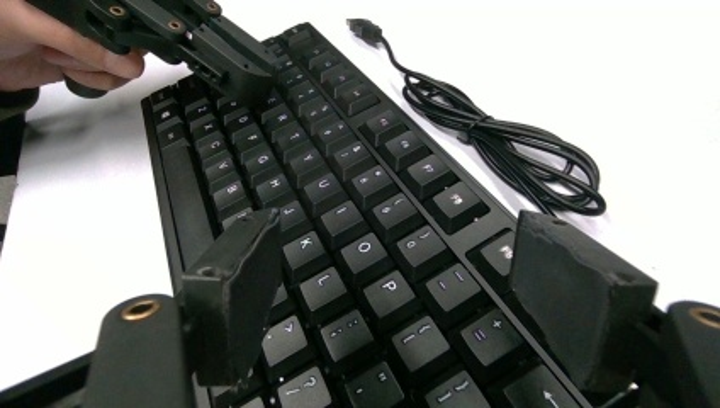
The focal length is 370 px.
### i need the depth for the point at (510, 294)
119 millimeters

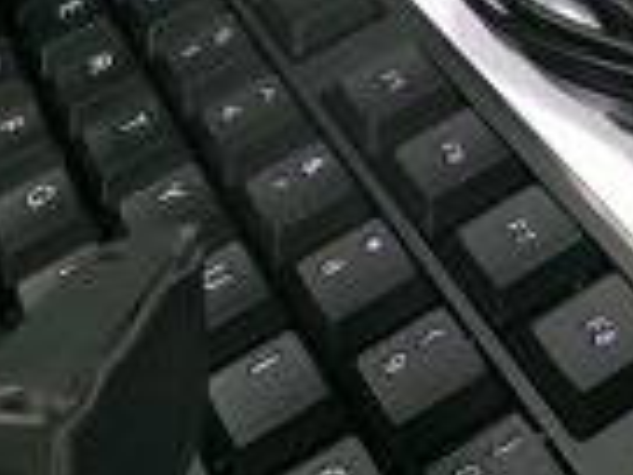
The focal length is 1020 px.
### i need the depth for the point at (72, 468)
65 millimeters

